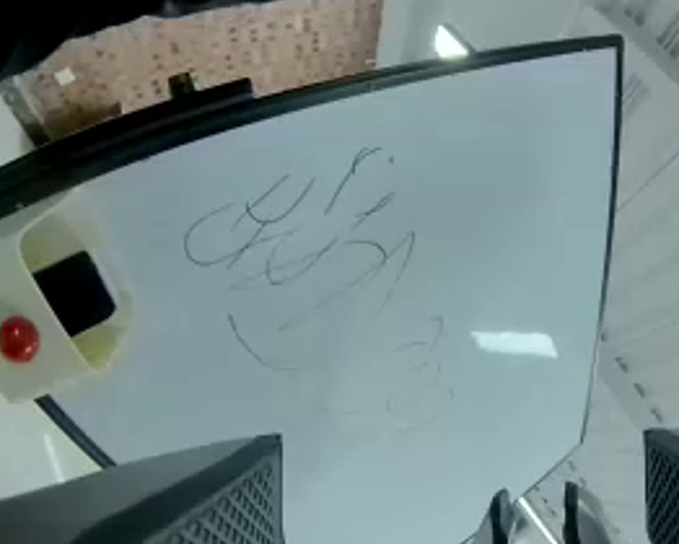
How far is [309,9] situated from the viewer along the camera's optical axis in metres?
2.368

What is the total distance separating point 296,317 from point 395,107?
25.8cm

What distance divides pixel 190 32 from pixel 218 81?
0.436 metres

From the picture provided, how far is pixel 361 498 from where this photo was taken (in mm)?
666

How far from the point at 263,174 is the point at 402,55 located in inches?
125.92

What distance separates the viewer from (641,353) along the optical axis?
6.821 feet

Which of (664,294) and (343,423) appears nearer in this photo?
(343,423)

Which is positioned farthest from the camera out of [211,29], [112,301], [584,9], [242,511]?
[211,29]

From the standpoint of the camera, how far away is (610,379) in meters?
2.364

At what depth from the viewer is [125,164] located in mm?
335

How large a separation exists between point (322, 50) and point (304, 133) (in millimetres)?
2790

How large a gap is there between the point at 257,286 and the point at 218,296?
0.041 m

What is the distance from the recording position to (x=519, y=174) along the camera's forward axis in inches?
19.48

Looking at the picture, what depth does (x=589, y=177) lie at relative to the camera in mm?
556

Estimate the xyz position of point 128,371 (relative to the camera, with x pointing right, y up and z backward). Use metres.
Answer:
(-0.225, -0.104, -0.416)

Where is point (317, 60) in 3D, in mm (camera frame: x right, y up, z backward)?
(-237, 1580, -2800)

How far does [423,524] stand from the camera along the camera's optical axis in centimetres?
81.4

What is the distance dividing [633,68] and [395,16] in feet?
6.412

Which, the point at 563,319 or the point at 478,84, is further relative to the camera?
the point at 563,319

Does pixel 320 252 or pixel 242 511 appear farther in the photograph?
pixel 320 252

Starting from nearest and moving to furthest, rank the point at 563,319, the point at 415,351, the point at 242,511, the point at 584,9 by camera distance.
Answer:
the point at 242,511
the point at 415,351
the point at 563,319
the point at 584,9

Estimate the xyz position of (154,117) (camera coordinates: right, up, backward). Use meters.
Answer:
(-0.158, 0.122, -0.316)

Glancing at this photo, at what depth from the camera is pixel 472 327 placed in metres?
0.588
